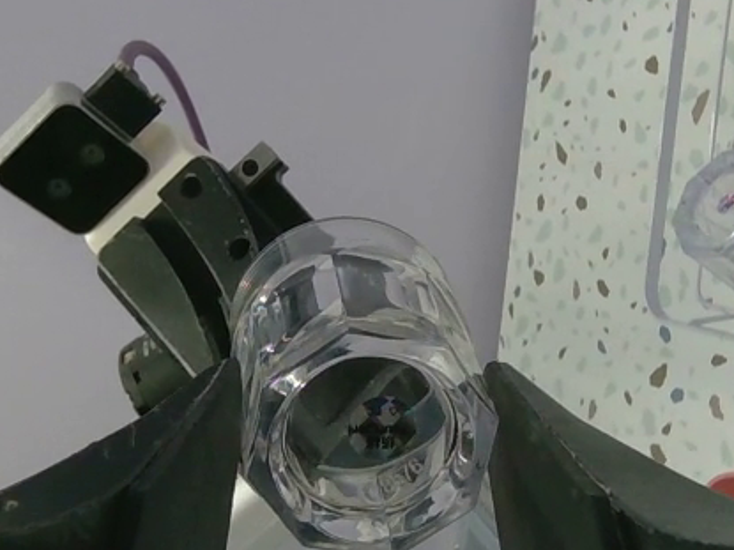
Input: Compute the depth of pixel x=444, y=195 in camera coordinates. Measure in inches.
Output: 32.9 in.
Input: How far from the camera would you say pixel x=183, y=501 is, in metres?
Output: About 0.097 m from the camera.
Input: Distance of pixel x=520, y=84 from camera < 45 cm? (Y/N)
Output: N
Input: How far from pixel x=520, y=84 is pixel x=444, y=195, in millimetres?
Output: It comes to 162 mm.
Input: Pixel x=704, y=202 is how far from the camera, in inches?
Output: Roughly 15.3 in from the viewpoint.
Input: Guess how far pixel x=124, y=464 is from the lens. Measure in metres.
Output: Depth: 0.088 m.
